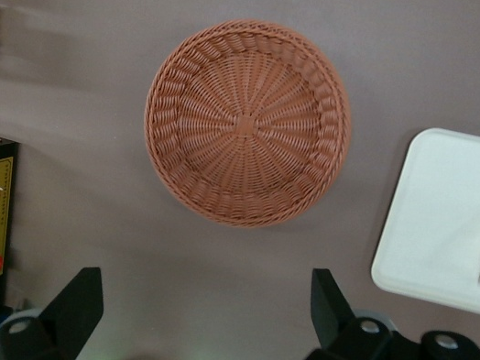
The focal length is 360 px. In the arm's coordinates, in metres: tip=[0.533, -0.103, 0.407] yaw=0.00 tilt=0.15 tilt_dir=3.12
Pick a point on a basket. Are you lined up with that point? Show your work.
Basket: at (246, 122)
Spot straight below the gripper: (263, 152)
Offset right in the image ≈ -0.026 m
Offset up in the image ≈ 0.046 m
Image right, in the arm's axes = (cos(yaw), sin(yaw)) = (cos(0.00), sin(0.00)) = (1.000, 0.000)
Image up, in the arm's axes = (-sin(yaw), cos(yaw)) = (0.000, 1.000)
Move = offset right × image right + offset up × image up = -0.026 × (1.000, 0.000) + 0.046 × (0.000, 1.000) = (-0.026, 0.046) m
Goal = tip + move = (0.533, -0.103) + (-0.026, 0.046) = (0.507, -0.057) m
Distance to move = √((-0.026)² + 0.046²) = 0.053 m
Lined up (within 0.02 m)? 0.053 ≥ 0.02, so no
